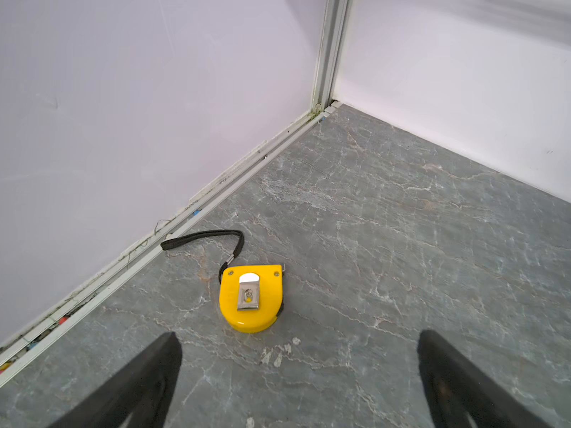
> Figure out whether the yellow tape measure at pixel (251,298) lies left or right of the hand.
Left.
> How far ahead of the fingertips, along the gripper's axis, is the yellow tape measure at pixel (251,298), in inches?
3.8 in.
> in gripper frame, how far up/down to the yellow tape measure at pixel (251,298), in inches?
Down 2.8 in.
